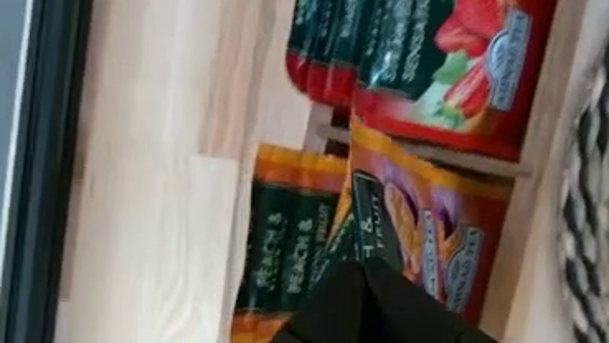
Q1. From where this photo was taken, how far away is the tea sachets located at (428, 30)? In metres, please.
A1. ~0.163 metres.

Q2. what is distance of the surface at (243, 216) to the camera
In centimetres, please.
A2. ~24.7 centimetres.

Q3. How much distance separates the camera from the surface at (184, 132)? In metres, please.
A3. ~0.259 metres.

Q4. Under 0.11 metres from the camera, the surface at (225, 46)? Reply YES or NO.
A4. NO.

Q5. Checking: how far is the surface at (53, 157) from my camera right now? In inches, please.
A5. ~10.6 inches.

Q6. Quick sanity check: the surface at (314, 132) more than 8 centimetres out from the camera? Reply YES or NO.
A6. YES.

